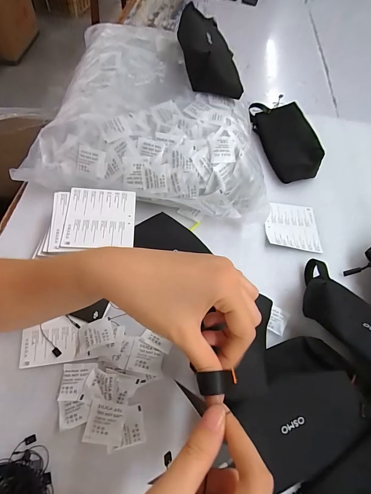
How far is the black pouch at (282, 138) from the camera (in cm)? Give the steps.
Edge pixels: (258, 102), (297, 182)
Physical size ≈ 17.3 cm
Size in the image = sqrt((297 - 258)^2 + (182 - 102)^2) = 89 px
Focal length ≈ 280 px
Depth = focal length * physical size / size in the image = 280 * 17.3 / 89 = 54.4 cm
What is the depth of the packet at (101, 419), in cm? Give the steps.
Edge pixels: (109, 401), (100, 445)
Physical size ≈ 4.8 cm
Size in the image = sqrt((109 - 100)^2 + (445 - 401)^2) = 45 px
Depth = focal length * physical size / size in the image = 280 * 4.8 / 45 = 29.9 cm
